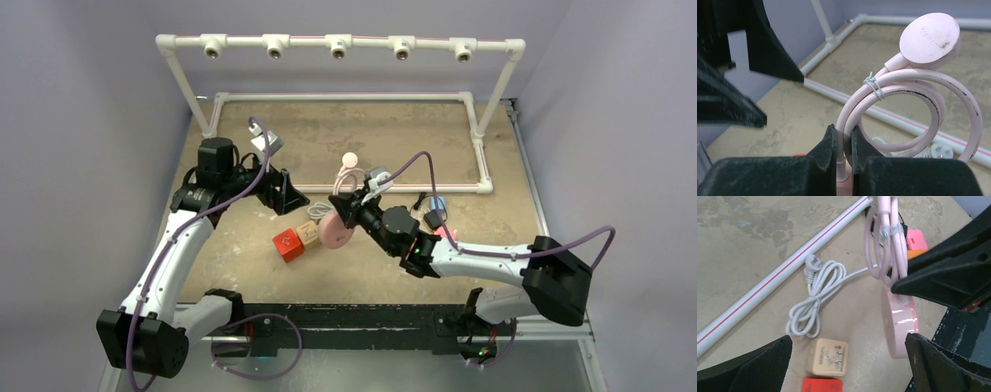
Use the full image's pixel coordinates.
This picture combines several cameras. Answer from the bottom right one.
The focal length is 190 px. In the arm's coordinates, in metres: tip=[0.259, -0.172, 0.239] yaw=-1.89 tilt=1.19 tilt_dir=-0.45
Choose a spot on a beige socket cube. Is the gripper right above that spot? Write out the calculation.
Beige socket cube: at (827, 358)
Spot straight below the gripper: (821, 352)
Gap right in the image ≈ 0.010 m
Gap up in the image ≈ -0.008 m
Image right, in the arm's axes = (cos(yaw), sin(yaw)) = (cos(-1.89), sin(-1.89)) = (-0.314, -0.949)
Image up, in the arm's axes = (-sin(yaw), cos(yaw)) = (0.949, -0.314)
Move = gap right × image right + gap up × image up = 0.010 × (-0.314, -0.949) + (-0.008) × (0.949, -0.314) = (-0.011, -0.007) m
Goal = tip + move = (0.259, -0.172) + (-0.011, -0.007) = (0.248, -0.179) m
Length of the move = √((-0.011)² + (-0.007)²) = 0.013 m
Lined up (within 0.02 m)? 0.013 < 0.02, so yes
